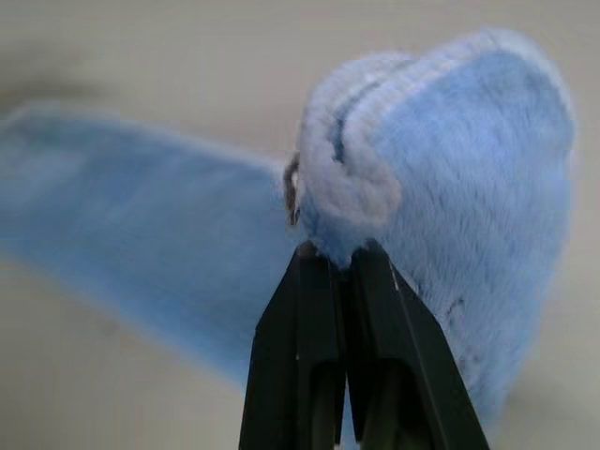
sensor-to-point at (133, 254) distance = 19.2 centimetres
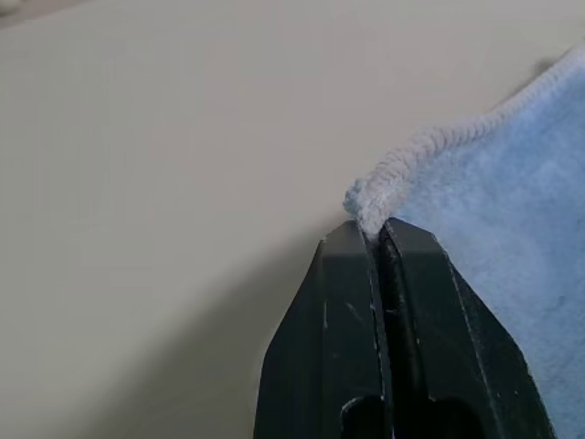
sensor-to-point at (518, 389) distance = 6.1 centimetres
